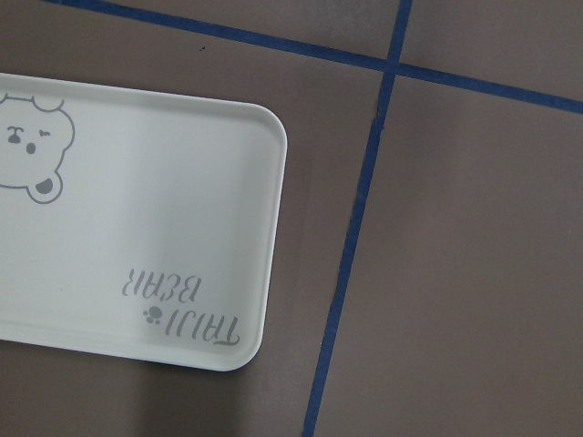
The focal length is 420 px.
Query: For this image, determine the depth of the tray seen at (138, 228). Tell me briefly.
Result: I'd estimate 14.2 inches.
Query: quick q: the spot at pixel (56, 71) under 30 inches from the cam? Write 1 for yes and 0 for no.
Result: 1
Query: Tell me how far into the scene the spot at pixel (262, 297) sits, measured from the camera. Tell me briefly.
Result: I'd estimate 14.1 inches.
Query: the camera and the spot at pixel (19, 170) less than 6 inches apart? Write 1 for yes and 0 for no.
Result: 0
